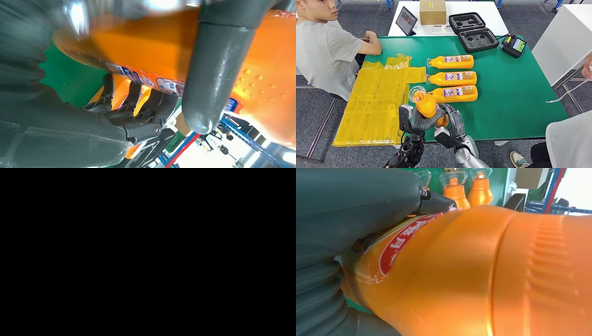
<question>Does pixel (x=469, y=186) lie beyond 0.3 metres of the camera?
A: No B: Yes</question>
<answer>B</answer>
